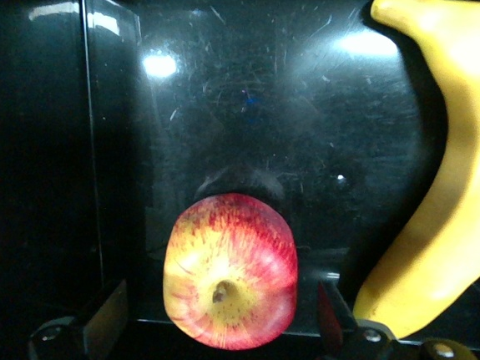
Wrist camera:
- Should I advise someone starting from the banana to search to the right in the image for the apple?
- No.
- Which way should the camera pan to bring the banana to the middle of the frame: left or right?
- Right.
